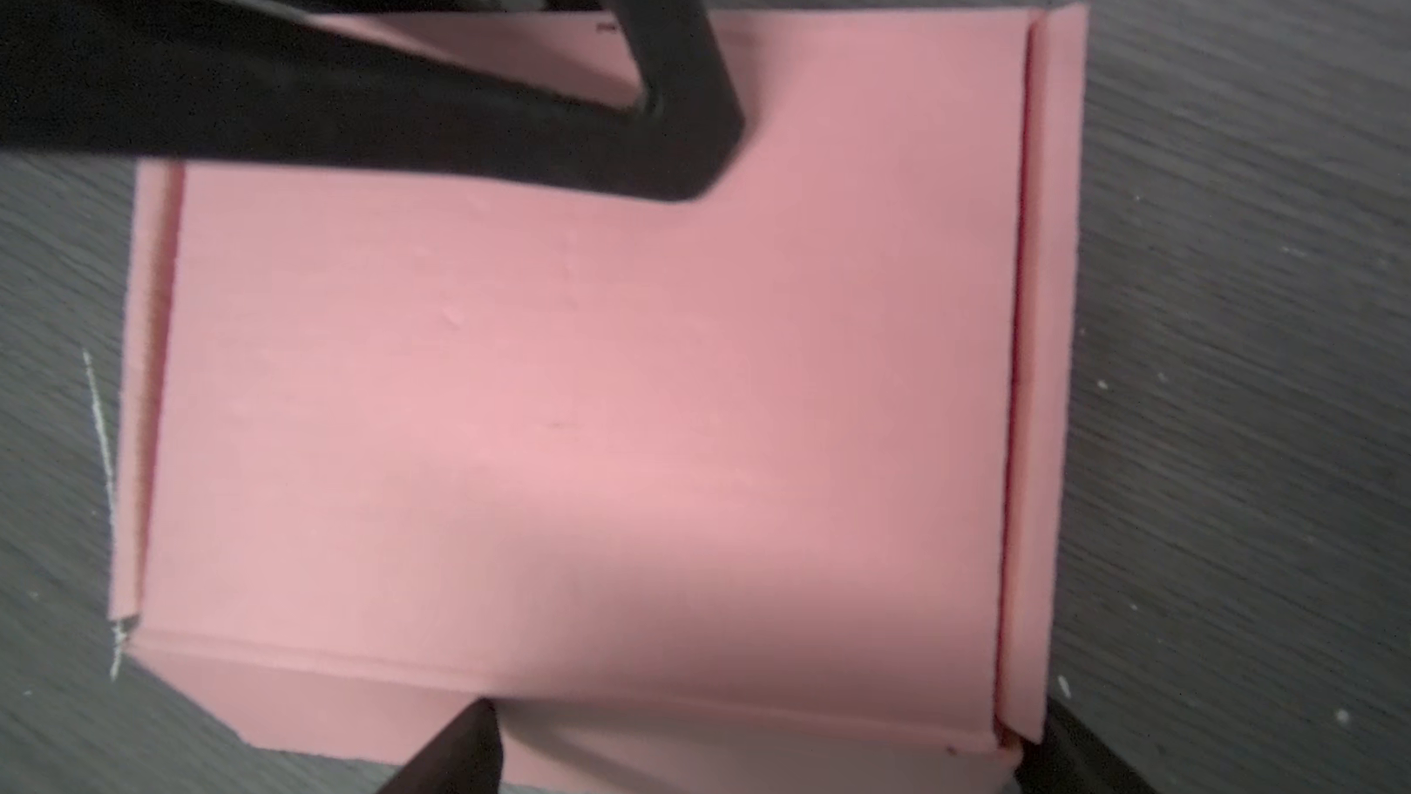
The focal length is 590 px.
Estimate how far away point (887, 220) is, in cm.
8.2
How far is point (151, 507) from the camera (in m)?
0.09
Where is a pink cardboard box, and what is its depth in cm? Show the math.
Position in the image: (630, 466)
Endpoints: (125, 374), (1064, 431)
Span in pixels = sqrt((1064 - 125)^2 + (431 - 374)^2) = 941 px
Real span ≈ 14.0 cm
Distance from the camera = focal length * real span / span in pixels = 590 * 14.0 / 941 = 8.8 cm
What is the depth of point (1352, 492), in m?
0.11
